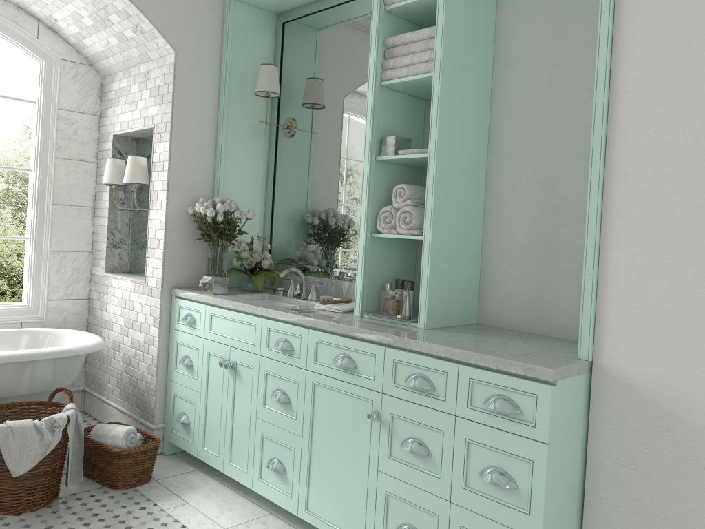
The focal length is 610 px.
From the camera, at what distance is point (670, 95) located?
7.30 ft

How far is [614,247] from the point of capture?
2.35 m

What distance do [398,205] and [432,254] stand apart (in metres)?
0.36

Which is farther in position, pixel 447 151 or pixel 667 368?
pixel 447 151

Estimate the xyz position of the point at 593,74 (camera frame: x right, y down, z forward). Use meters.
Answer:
(1.13, -0.77, 2.86)

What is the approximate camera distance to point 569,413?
7.53 ft

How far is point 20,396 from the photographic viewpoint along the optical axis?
3759 millimetres

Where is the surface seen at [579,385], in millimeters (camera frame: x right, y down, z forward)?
(873, 563, 2346)

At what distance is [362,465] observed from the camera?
2.85 m

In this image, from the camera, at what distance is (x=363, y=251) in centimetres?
328

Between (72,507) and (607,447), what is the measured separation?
9.12 feet

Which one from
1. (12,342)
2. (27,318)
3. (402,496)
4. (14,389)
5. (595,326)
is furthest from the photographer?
(27,318)

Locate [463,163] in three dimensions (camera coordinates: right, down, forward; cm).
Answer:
(56, -38, 311)

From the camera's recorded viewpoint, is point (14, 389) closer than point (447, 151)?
No

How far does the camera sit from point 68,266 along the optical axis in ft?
16.0

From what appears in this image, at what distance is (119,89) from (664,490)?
4.40 metres

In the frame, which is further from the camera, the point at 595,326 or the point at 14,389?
the point at 14,389

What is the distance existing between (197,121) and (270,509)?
257 centimetres

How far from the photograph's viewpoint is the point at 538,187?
9.99 ft

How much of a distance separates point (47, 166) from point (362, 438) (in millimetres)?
3396

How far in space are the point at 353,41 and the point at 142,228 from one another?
2175mm

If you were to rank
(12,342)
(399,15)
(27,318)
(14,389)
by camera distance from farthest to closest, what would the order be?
1. (27,318)
2. (12,342)
3. (14,389)
4. (399,15)

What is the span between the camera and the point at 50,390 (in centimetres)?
388
